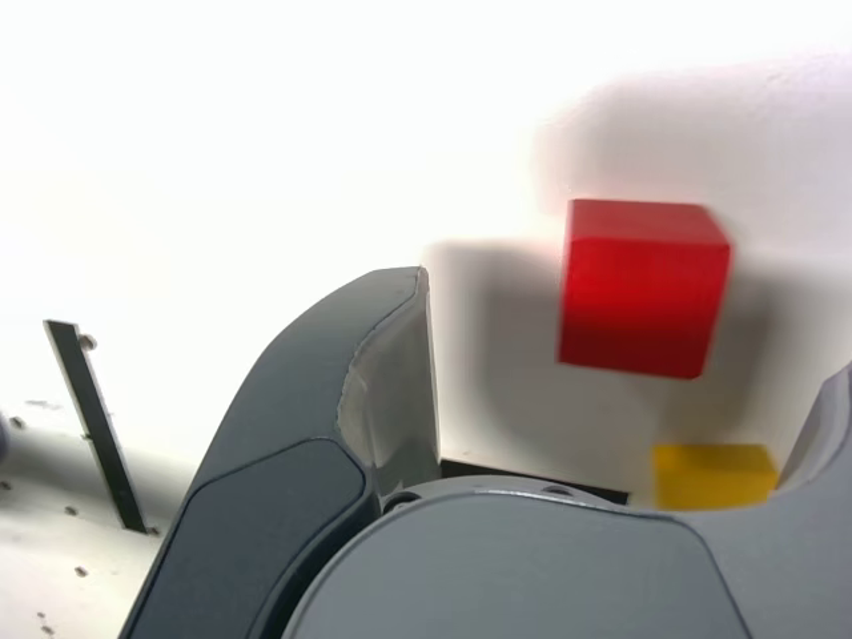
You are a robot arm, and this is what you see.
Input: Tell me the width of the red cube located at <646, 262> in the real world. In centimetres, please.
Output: 4.0 cm.
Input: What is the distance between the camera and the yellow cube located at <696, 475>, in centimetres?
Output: 18.9 cm.
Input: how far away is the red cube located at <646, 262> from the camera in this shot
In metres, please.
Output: 0.134 m.
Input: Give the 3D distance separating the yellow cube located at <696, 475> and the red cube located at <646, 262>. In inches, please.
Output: 3.9 in.
